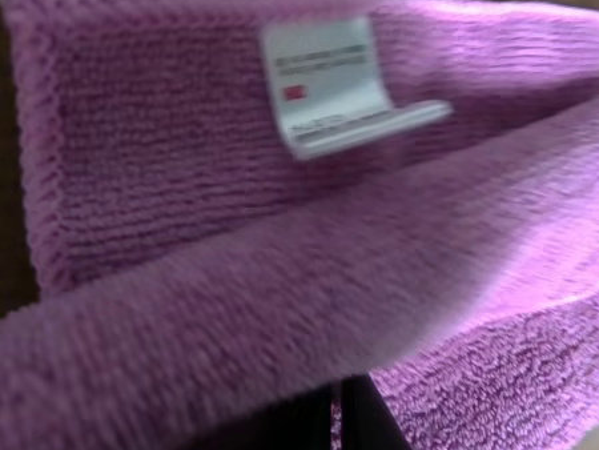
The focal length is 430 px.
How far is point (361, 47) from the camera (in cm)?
8.6
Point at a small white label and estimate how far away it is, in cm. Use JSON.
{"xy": [337, 113], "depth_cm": 8.7}
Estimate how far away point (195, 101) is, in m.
0.072
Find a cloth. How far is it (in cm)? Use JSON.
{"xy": [487, 260], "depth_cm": 9.5}
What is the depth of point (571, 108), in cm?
12.6
